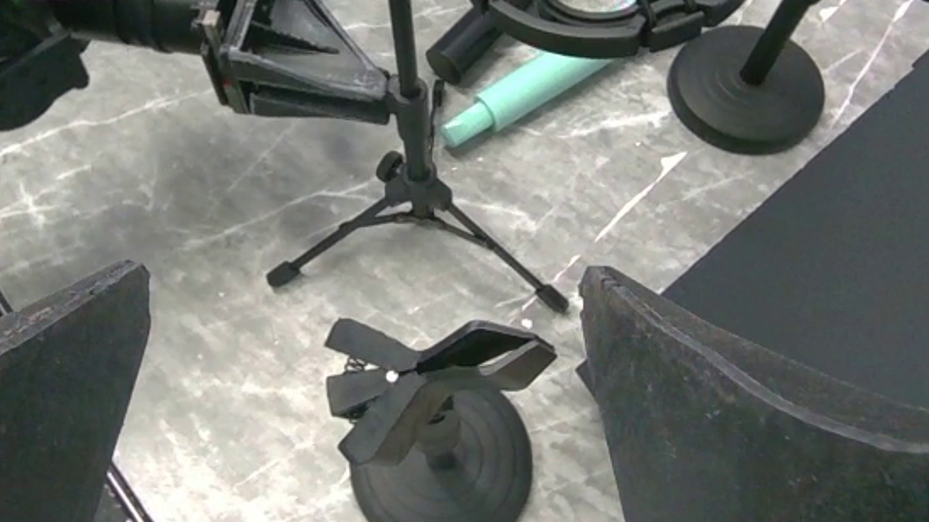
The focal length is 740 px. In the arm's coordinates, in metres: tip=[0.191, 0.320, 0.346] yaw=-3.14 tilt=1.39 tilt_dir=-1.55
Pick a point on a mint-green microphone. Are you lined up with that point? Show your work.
Mint-green microphone: at (528, 88)
Spot straight below the gripper: (407, 406)
Error right in the picture ≈ 0.073 m
Error up in the picture ≈ 0.268 m
Picture right, in the arm's axes = (cos(yaw), sin(yaw)) = (cos(-3.14), sin(-3.14)) = (-1.000, -0.002)
Picture up, in the arm's axes = (-sin(yaw), cos(yaw)) = (0.002, -1.000)
Move = error right × picture right + error up × picture up = 0.073 × (-1.000, -0.002) + 0.268 × (0.002, -1.000) = (-0.072, -0.268) m
Goal = tip + move = (0.191, 0.320) + (-0.072, -0.268) = (0.119, 0.052) m
Length of the move = √((-0.072)² + (-0.268)²) = 0.278 m
Lined up (within 0.02 m)? 0.278 ≥ 0.02, so no
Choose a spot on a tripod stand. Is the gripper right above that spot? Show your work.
Tripod stand: at (419, 190)
Spot straight below the gripper: (407, 406)
Error right in the picture ≈ -0.005 m
Error up in the picture ≈ 0.169 m
Picture right, in the arm's axes = (cos(yaw), sin(yaw)) = (cos(-3.14), sin(-3.14)) = (-1.000, -0.002)
Picture up, in the arm's axes = (-sin(yaw), cos(yaw)) = (0.002, -1.000)
Move = error right × picture right + error up × picture up = -0.005 × (-1.000, -0.002) + 0.169 × (0.002, -1.000) = (0.005, -0.169) m
Goal = tip + move = (0.191, 0.320) + (0.005, -0.169) = (0.196, 0.151) m
Length of the move = √(0.005² + (-0.169)²) = 0.169 m
Lined up (within 0.02 m)? 0.169 ≥ 0.02, so no
